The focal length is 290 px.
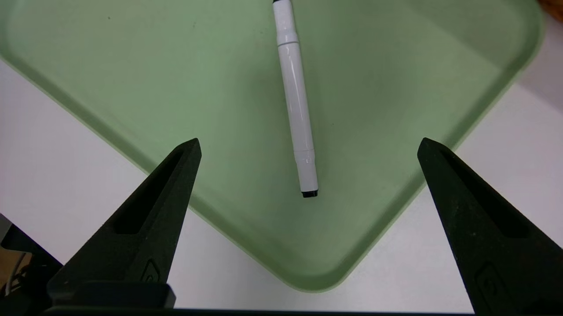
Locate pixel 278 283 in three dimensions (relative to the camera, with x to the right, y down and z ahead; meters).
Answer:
(-0.004, 0.107, 0.246)

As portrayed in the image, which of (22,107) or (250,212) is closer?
(250,212)

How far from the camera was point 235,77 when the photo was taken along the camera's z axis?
0.23 meters

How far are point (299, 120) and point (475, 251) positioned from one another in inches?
6.13

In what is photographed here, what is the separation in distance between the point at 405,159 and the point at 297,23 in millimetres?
135

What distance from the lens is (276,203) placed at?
0.780ft

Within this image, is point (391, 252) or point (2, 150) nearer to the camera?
point (391, 252)

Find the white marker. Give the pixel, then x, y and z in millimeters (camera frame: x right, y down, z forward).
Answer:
[295, 101], at (9, -44, 215)

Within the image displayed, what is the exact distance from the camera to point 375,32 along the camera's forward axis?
0.21 m

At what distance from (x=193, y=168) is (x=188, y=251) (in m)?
0.17

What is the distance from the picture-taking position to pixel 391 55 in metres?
0.21

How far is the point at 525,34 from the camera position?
0.641ft

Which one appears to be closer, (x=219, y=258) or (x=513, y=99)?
(x=513, y=99)

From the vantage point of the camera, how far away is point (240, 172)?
240 mm

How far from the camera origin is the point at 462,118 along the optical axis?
0.21 meters

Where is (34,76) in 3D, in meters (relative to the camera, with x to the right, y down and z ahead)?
(-0.230, -0.078, 0.261)

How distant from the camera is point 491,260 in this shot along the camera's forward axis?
73 mm

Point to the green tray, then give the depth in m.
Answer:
(175, 87), 0.242 m

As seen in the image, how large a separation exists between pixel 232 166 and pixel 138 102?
0.10 meters
